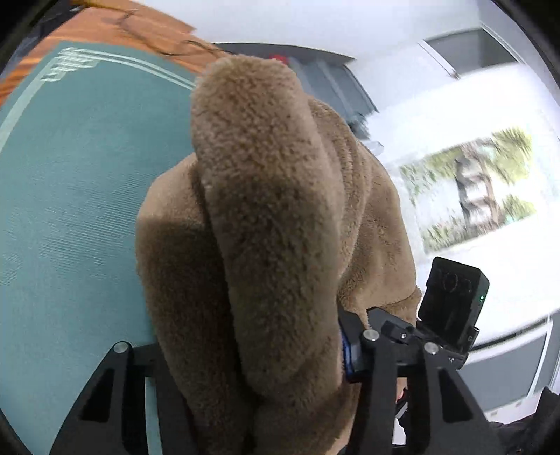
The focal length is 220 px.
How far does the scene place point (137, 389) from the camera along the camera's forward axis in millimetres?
57

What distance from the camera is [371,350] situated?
69 millimetres

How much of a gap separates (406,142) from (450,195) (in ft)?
1.664

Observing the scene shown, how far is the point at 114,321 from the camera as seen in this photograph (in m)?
0.140

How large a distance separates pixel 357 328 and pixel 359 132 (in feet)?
5.520

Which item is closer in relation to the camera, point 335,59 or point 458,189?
point 458,189

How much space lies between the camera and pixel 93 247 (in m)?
0.142

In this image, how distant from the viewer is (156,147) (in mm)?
213

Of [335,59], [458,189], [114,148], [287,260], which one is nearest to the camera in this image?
[287,260]

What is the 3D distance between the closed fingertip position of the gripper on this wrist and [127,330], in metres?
0.142

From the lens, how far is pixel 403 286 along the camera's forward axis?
139mm

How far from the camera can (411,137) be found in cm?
123.4

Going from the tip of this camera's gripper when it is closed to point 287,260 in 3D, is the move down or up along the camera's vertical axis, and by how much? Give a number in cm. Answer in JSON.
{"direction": "up", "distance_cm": 2.9}

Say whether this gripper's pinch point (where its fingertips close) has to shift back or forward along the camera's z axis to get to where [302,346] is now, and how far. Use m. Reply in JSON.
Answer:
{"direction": "back", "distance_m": 0.075}

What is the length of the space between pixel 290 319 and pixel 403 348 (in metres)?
0.059

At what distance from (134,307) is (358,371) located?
0.614 ft

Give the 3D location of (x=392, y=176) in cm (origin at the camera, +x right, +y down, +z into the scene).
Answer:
(84.3, -45.0, 135.0)

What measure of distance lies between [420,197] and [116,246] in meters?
1.578

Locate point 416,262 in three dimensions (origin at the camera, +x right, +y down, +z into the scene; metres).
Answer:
(0.956, 0.160, 1.236)

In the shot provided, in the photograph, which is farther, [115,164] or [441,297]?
[115,164]

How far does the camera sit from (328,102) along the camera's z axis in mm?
1442

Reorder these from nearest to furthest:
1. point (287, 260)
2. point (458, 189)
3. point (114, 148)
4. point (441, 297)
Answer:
point (287, 260) → point (441, 297) → point (114, 148) → point (458, 189)

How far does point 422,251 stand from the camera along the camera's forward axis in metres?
1.205

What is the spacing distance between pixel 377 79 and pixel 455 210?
132.7 cm

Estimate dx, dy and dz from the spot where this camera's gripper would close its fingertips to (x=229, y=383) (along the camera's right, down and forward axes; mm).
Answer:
(-15, 12, -73)

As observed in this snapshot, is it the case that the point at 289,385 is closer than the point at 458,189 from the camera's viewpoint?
Yes

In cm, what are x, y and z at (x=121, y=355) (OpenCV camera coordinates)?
(-6.3, 4.7, 6.1)
